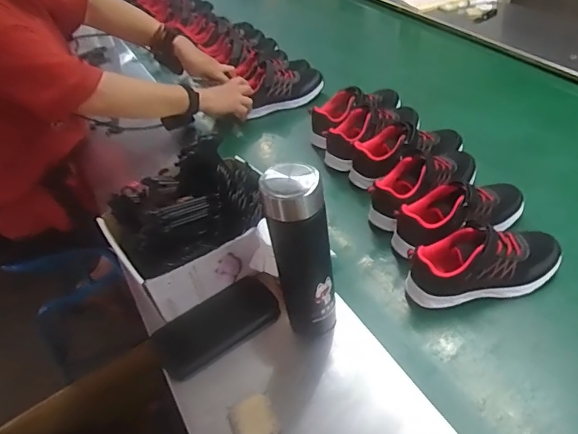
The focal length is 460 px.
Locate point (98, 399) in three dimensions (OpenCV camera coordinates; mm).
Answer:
(-354, 348, 886)

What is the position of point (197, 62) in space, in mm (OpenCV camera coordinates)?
(-188, -329, 1052)

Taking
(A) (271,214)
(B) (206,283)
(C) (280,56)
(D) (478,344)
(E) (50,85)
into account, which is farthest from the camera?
(C) (280,56)

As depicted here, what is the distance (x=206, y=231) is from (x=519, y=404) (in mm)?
444

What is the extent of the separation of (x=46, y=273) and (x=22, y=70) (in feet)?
2.358

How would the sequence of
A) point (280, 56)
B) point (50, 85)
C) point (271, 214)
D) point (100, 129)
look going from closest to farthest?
point (271, 214)
point (50, 85)
point (100, 129)
point (280, 56)

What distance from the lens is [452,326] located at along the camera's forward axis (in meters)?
0.580

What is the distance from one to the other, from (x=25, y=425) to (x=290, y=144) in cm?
71.0

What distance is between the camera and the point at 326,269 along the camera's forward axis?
0.517 m

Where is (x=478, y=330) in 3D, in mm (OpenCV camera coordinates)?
(253, 151, 570)

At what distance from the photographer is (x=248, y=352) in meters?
0.597

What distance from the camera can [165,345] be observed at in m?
0.912

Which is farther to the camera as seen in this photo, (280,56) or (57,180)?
(280,56)

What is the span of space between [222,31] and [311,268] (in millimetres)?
941

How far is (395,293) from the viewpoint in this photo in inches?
25.12

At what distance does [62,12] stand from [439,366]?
3.130 ft

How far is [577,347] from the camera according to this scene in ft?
1.702

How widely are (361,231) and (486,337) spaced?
0.914 ft

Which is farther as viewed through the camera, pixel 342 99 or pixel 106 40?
pixel 106 40

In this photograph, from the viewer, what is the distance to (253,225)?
0.618 metres

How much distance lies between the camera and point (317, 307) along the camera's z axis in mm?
540

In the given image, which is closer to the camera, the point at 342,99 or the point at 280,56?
the point at 342,99

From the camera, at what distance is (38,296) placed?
136.7cm
